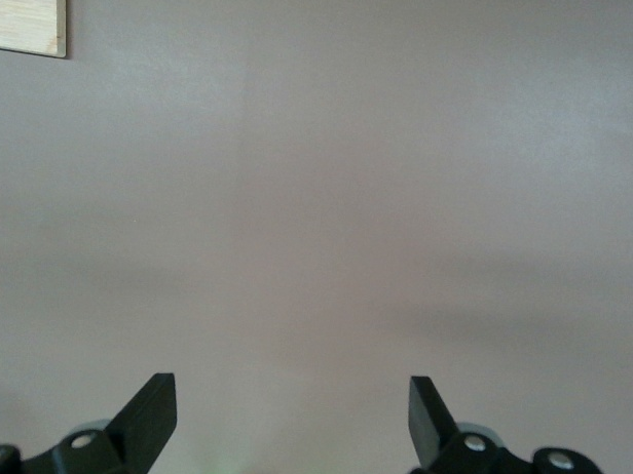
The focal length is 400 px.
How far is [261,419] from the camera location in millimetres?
624

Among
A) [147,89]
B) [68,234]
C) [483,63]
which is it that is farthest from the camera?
[68,234]

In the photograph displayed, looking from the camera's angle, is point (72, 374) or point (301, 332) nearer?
point (301, 332)

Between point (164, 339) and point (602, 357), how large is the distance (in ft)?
2.12

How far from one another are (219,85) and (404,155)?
257 millimetres

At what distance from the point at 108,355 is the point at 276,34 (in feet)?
1.74

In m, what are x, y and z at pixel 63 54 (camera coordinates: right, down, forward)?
(-0.327, -0.236, 0.516)

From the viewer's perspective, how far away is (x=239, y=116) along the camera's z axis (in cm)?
52.4

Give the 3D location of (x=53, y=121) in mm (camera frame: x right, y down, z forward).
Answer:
(-355, -157, 541)

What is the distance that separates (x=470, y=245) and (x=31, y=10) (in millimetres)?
639

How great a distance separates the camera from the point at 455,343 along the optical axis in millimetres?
573

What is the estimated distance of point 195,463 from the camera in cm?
65.1

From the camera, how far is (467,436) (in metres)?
0.11

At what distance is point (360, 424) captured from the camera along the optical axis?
2.013 ft

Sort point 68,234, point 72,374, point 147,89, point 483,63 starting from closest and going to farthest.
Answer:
point 483,63
point 147,89
point 68,234
point 72,374

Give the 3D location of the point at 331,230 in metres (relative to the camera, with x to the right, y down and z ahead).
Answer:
(0.021, -0.009, 0.549)

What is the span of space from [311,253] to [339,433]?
29.6 cm

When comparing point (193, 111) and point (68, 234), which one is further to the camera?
point (68, 234)

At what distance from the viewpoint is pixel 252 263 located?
0.57 meters

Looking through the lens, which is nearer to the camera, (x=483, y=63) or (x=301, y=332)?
(x=483, y=63)

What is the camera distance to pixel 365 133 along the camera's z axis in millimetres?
518

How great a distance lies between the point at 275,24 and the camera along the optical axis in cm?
49.6

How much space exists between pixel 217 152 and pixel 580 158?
476mm
